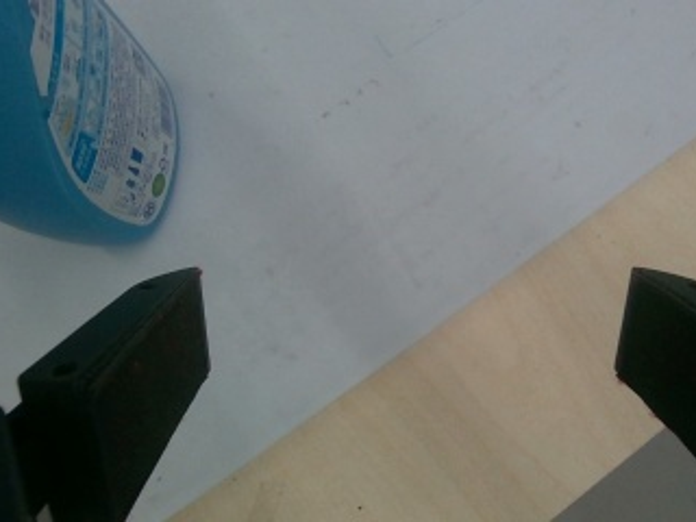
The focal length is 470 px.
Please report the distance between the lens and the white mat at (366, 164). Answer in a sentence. The white mat at (366, 164) sits 9.9 inches from the camera.
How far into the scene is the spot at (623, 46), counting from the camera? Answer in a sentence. The distance from the camera to the spot at (623, 46) is 9.7 inches.
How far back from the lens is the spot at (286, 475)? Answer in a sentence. Seen from the camera, the spot at (286, 475) lies at a depth of 9.8 inches.
